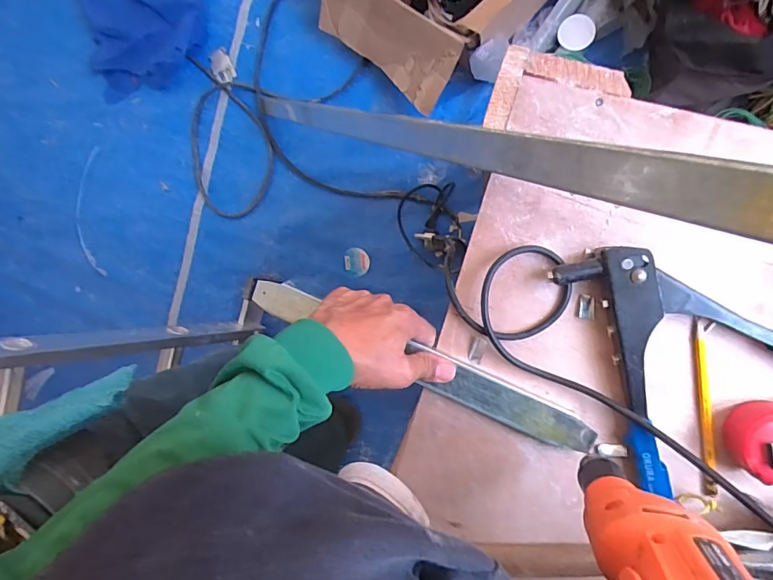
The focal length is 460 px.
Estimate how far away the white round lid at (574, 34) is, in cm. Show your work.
Opposite edges: (557, 32), (596, 32)
Real span ~ 7.7 cm
Span in pixels = 596 - 557 = 39 px
Distance = focal length * real span / span in pixels = 460 * 7.7 / 39 = 90.8 cm
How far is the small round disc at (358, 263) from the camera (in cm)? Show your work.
Opposite edges: (356, 247), (356, 277)
Real span ~ 7.1 cm
Span in pixels = 277 - 247 = 30 px
Distance = focal length * real span / span in pixels = 460 * 7.1 / 30 = 108.9 cm
